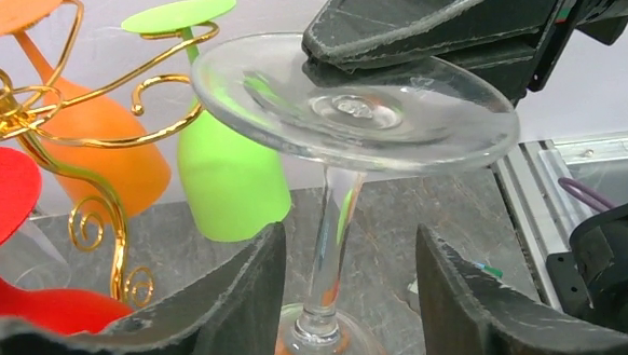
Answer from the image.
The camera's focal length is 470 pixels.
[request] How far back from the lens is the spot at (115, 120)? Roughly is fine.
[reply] approximately 0.38 m
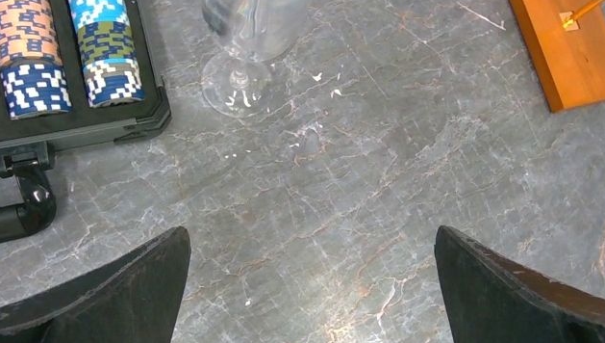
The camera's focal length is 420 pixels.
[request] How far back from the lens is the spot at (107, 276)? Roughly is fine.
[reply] approximately 0.10 m
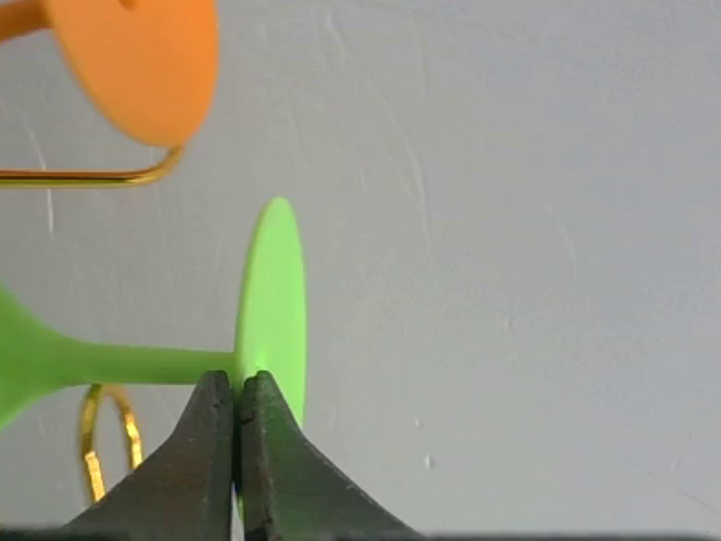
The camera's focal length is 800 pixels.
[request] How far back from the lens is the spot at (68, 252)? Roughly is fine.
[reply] approximately 0.44 m
